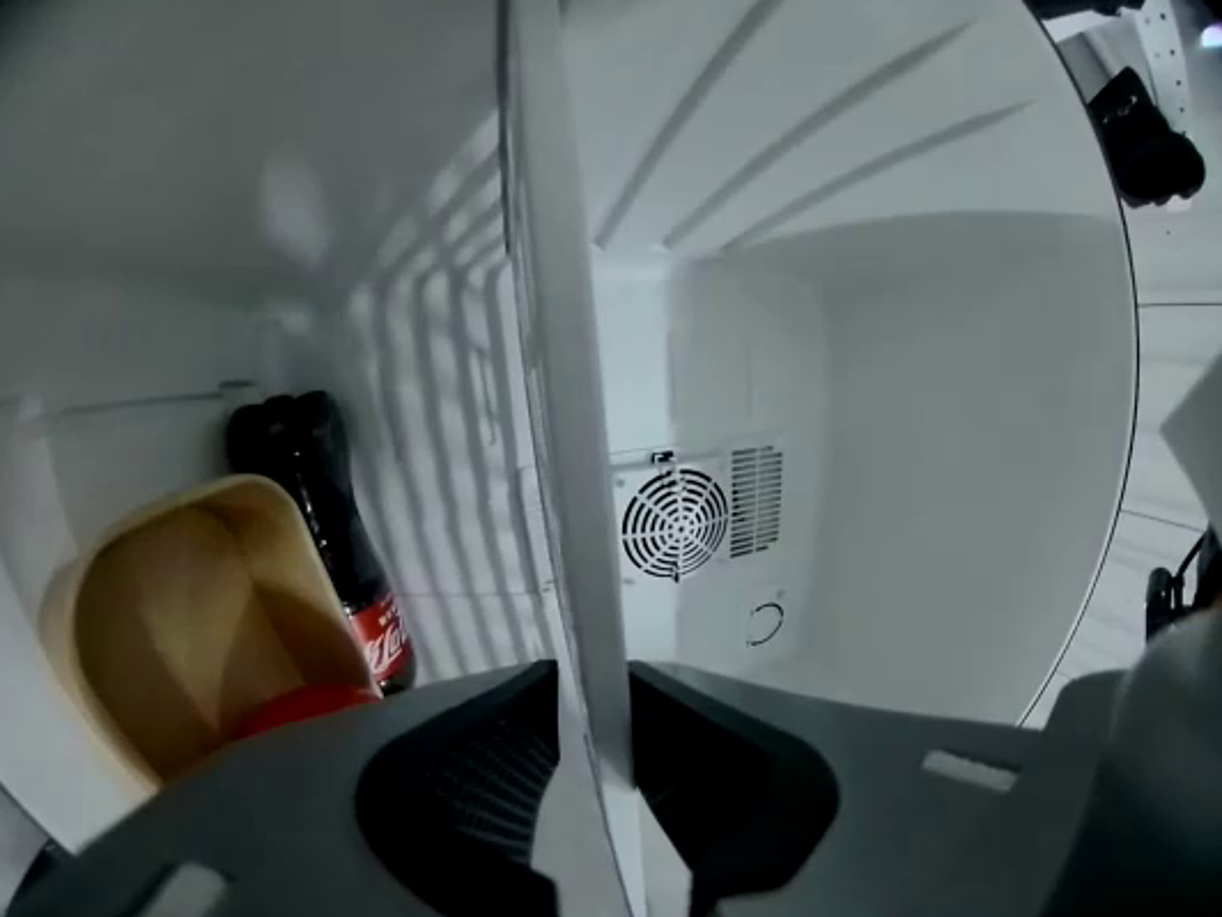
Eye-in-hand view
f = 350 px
[INFO] the fan vent near column 676, row 520 real width: 8 centimeters
[INFO] closer to camera (the cola bottle near column 292, row 442 vs the fan vent near column 676, row 520): the cola bottle
